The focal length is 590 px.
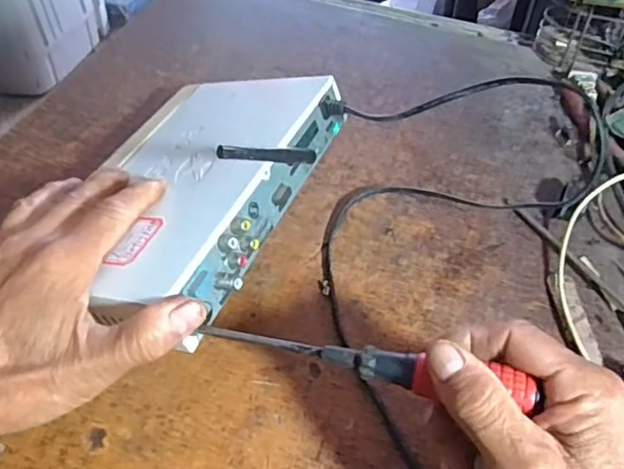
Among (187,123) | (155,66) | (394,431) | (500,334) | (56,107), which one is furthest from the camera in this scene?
(155,66)

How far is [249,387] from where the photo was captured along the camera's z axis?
360 mm

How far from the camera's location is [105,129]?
51.0 cm

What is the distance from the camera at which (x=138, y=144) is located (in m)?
0.438

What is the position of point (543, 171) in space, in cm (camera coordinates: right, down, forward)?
(20.2, -5.5, 49.7)

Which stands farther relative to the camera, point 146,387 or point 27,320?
point 146,387

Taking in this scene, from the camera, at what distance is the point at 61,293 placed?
29.8 centimetres

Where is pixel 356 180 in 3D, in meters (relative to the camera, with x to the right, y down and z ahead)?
(0.037, -0.044, 0.480)

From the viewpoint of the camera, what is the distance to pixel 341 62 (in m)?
0.596

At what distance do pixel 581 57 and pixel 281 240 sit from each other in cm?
40.3

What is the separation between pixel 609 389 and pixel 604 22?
1.556ft

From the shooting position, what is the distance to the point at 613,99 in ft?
1.782

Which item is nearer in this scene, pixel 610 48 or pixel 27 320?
pixel 27 320

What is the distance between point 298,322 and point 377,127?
8.52 inches

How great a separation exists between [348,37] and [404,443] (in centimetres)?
44.1

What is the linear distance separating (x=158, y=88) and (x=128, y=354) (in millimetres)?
338

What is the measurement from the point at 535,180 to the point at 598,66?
0.202m

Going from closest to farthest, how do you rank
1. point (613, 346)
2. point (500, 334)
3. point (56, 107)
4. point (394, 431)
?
point (500, 334) → point (394, 431) → point (613, 346) → point (56, 107)

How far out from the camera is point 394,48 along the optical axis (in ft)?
2.038

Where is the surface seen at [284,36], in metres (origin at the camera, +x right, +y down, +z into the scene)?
(-0.029, -0.210, 0.618)

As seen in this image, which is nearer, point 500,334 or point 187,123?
point 500,334

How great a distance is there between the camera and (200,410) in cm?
35.1

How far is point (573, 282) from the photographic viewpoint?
0.417 metres
